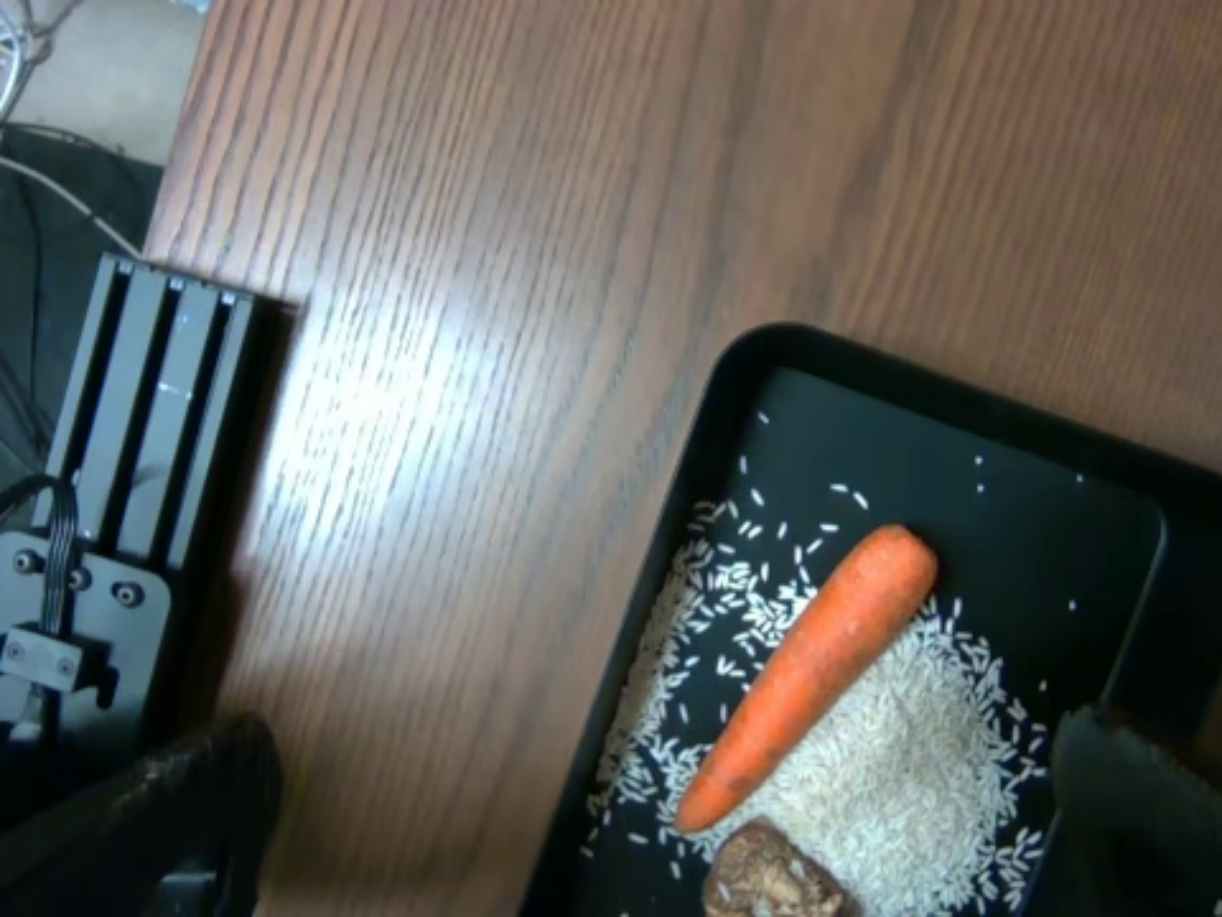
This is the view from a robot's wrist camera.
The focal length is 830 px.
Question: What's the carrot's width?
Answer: 2.6 centimetres

